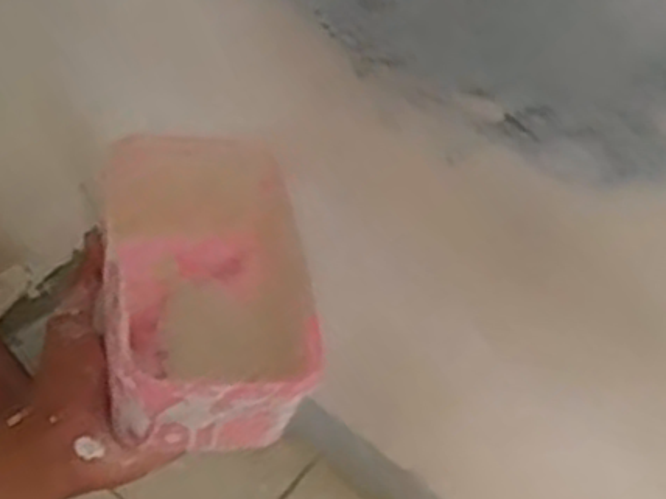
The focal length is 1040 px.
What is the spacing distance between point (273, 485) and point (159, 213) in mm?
971

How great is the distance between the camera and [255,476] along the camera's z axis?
157.1 cm

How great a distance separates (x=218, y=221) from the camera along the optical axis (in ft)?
2.223

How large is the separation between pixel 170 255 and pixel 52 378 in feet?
0.399

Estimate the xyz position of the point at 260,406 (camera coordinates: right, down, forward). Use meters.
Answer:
(-0.038, 0.082, 0.552)

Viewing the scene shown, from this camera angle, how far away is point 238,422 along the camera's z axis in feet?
1.841

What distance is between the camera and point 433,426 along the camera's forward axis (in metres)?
1.123

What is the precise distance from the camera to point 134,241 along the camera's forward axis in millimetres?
663

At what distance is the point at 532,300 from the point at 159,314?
29.8 centimetres

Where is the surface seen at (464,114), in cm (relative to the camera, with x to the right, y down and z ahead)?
(7.4, -7.6, 58.1)

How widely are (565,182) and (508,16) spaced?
111 millimetres

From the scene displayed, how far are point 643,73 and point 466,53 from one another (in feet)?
0.369

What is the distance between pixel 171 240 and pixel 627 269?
0.283m

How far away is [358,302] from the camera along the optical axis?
101.2 cm

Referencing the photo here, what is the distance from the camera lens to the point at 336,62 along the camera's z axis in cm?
64.2

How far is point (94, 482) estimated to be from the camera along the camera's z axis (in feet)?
1.878

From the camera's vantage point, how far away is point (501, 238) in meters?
0.752

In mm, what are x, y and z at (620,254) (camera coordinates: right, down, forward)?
(168, 3, 607)

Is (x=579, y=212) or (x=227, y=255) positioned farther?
(x=227, y=255)
